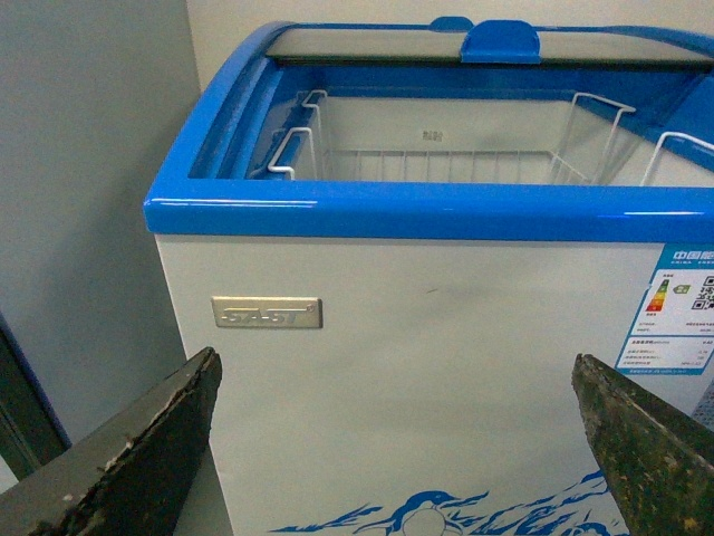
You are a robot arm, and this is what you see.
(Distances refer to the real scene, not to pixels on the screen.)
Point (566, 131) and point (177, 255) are 64.4 centimetres apart.
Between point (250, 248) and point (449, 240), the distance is 11.4 centimetres.
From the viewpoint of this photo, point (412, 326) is 28.5 centimetres away.
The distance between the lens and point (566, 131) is 69.0 centimetres.
